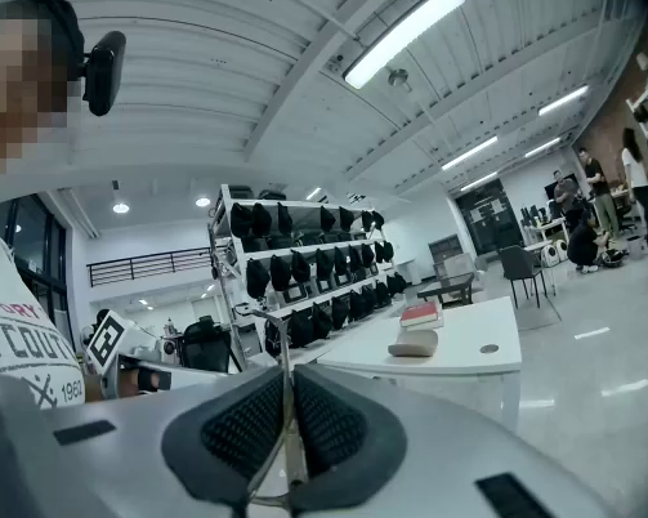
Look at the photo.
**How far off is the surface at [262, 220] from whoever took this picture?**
50.8 inches or so.

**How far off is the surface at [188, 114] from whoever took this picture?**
49.3 inches or so.

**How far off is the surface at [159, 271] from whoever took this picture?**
190.2 inches or so.

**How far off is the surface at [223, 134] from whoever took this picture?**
65.4 inches or so.

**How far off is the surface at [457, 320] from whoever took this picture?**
31.5 inches or so.

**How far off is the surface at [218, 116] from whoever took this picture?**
56.7 inches or so.

